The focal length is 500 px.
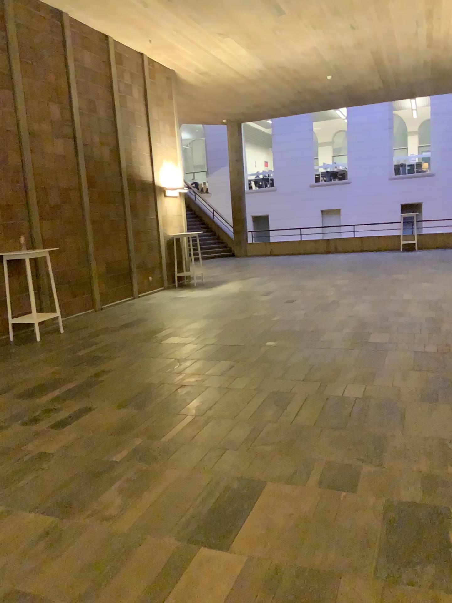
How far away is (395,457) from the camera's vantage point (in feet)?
9.39

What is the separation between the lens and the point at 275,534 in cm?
224

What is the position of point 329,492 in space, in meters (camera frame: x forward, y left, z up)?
(2.55, -0.53, -1.01)

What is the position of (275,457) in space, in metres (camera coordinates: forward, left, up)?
(2.96, -0.30, -0.96)

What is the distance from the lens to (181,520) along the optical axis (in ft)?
7.86

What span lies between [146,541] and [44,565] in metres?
0.43

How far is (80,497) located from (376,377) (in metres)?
2.60

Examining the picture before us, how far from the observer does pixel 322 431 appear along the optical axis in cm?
327

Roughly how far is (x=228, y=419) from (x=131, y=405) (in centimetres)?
86

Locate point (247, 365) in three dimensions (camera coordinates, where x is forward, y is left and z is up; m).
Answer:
(4.79, -0.21, -0.67)

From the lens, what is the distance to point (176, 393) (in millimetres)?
4160

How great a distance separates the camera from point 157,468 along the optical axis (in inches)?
115

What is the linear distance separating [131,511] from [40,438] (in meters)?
1.24

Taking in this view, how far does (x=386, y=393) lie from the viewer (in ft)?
12.6

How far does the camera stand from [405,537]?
218 centimetres

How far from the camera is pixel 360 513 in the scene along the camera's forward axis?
2359 mm
